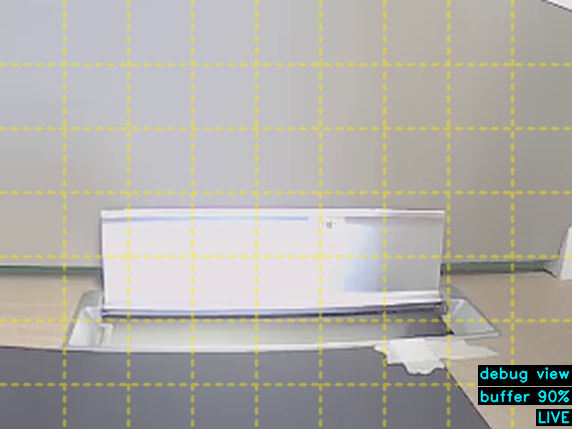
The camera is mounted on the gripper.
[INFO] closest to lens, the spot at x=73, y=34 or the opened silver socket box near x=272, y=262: the spot at x=73, y=34
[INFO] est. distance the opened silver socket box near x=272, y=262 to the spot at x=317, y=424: 19.9 centimetres
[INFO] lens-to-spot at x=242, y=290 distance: 49.2 centimetres
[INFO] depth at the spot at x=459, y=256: 54.0 centimetres
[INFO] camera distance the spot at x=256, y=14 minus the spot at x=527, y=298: -7.0 centimetres
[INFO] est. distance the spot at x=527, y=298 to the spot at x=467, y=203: 11.6 centimetres
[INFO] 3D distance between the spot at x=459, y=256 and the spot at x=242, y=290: 21.8 centimetres
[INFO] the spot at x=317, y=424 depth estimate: 31.4 centimetres
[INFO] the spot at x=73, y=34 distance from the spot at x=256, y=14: 15.8 centimetres
